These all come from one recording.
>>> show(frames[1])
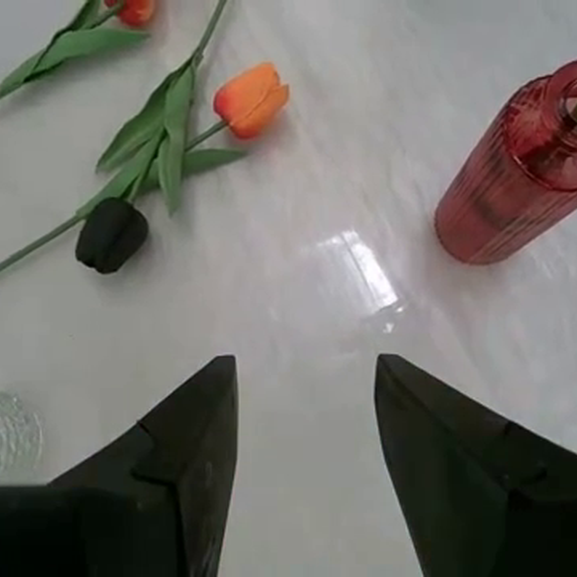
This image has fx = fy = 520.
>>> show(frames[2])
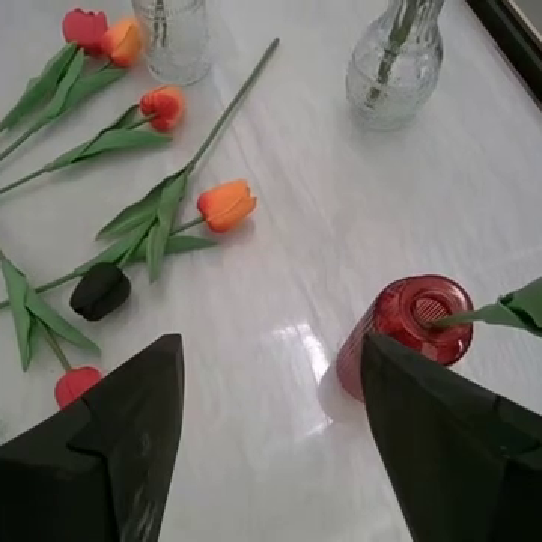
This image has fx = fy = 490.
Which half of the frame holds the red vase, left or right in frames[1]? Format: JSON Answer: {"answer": "right"}
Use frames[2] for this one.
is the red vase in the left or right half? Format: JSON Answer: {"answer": "right"}
